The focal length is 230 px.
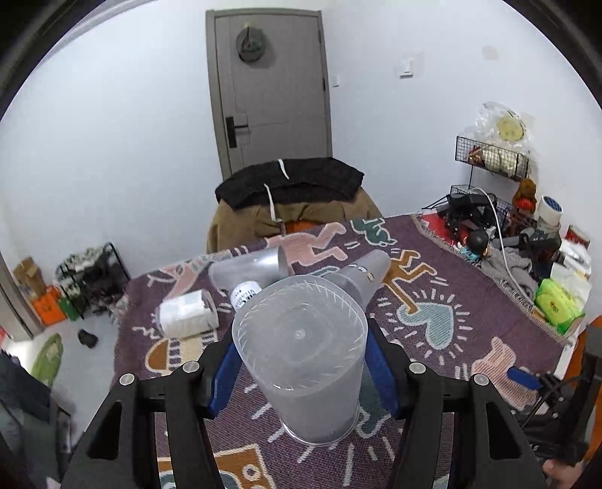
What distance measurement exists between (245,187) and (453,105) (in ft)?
2.990

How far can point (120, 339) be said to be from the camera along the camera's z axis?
1.008 ft

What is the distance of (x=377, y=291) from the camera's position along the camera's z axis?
1.392 ft

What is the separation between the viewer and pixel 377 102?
1065 millimetres

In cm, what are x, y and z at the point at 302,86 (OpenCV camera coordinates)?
(-0.5, -130.2, 137.3)

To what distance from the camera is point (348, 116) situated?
1.364 meters

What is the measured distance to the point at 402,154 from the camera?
1.065m

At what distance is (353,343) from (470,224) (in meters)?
0.703

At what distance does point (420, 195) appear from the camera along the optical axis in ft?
3.454

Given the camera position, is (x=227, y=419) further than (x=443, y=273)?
No

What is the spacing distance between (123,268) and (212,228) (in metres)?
1.433

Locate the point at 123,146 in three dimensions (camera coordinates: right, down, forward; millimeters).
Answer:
(-1236, -792, 1093)

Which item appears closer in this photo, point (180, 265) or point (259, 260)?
point (259, 260)

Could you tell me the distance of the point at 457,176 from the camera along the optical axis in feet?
2.607

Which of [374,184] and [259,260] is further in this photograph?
[374,184]

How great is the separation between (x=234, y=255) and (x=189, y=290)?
0.418 feet

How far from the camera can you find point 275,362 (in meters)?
0.084

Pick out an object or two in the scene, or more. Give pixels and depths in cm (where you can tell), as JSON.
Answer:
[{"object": "white bottle", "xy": [244, 295]}, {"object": "draped chair", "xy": [289, 199], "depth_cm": 74.0}, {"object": "frosted clear cup", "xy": [304, 361]}, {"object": "green tissue pack", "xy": [560, 304]}, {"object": "patterned cloth", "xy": [470, 301], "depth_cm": 36.8}, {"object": "paper roll", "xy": [186, 314], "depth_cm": 33.0}]
